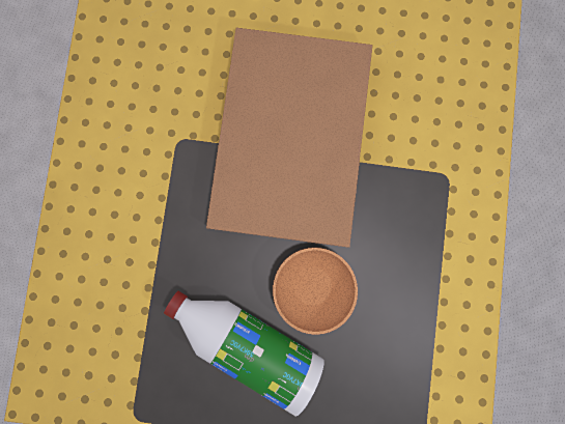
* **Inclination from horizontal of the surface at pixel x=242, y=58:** 0°
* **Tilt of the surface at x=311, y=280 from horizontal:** 0°
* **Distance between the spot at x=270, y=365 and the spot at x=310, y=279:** 12 centimeters
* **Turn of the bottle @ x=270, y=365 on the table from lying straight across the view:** 30°
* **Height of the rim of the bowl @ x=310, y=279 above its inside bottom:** 4 centimeters
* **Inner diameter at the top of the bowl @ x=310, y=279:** 9 centimeters
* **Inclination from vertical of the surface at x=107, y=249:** 90°
